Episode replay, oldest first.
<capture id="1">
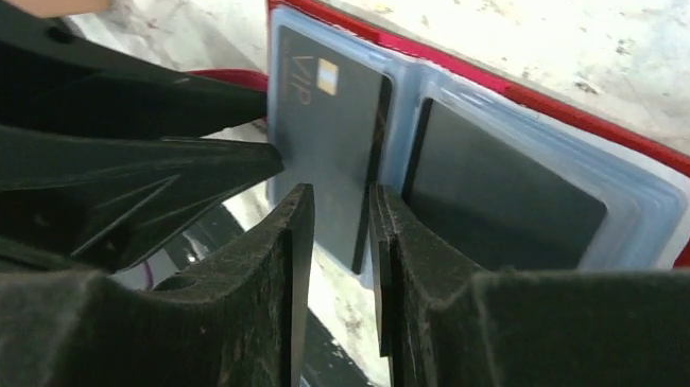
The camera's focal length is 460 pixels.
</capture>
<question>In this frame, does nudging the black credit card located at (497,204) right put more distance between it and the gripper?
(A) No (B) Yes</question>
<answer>(B) Yes</answer>
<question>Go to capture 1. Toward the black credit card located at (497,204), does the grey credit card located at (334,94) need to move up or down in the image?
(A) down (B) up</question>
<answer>(A) down</answer>
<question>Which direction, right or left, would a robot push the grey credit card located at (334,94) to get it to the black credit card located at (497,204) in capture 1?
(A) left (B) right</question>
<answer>(B) right</answer>
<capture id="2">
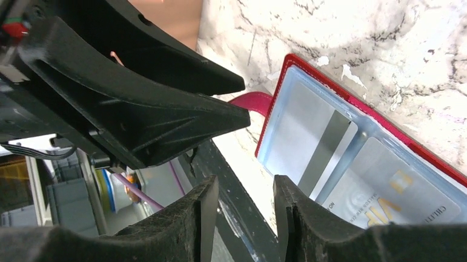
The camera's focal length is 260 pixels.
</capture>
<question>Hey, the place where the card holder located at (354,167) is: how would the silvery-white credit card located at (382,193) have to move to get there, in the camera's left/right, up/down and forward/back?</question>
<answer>left 0.5 inches, up 0.5 inches, forward 0.4 inches</answer>
